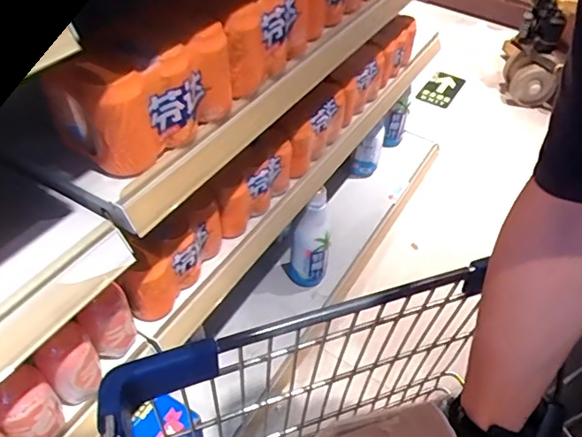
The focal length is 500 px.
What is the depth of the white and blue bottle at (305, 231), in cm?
115.3
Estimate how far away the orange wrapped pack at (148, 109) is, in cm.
55.6
